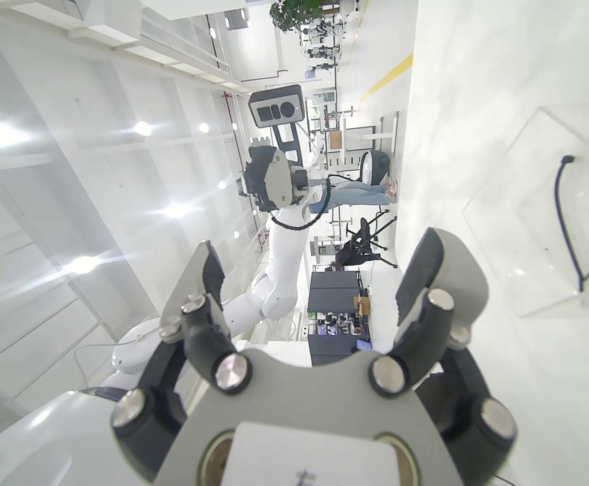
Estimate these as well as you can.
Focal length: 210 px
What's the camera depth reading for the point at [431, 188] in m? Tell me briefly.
It's roughly 0.31m from the lens.
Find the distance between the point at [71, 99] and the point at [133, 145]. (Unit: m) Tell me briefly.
It comes to 0.95m.
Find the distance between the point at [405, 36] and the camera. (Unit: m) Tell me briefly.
The depth is 2.07m.
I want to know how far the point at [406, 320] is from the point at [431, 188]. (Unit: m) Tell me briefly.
It's about 0.30m.
